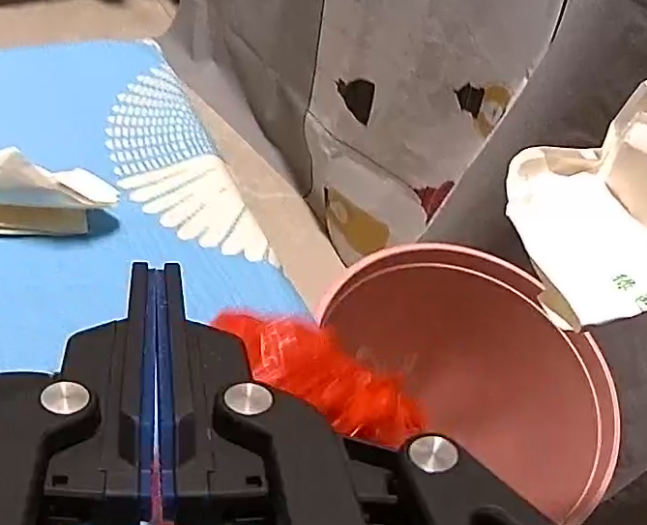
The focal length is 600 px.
Q1. Report the depth value at point <11, 122>. Report lengths in millimetres. Digits only.
A1. 373

Q2. How big is the depth gap between point <210, 195> and point <78, 203>? Report lengths in millimetres. Digits only.
A2. 67

Q3. Point <471, 134>: less than 260 millimetres from camera? Answer yes or no.
A3. no

Q4. Taking 42 millimetres as the threshold, is point <196, 435> beyond it from the camera? Answer yes or no.
A4. yes

Q5. Find the distance between point <491, 407> and the camera. Report lengths in millimetres. Digits only.
A5. 517

Q6. Is distance camera to point <311, 162> smaller than 500 millimetres? Answer yes or no.
A6. no

Q7. How far apart are point <471, 134> and point <491, 407> in real space, point to point? Report lengths in millimetres. Digits only.
A7. 273

Q8. Work out how far point <11, 122> is from point <78, 203>. Report lengths in millimetres. Digits only.
A8. 123

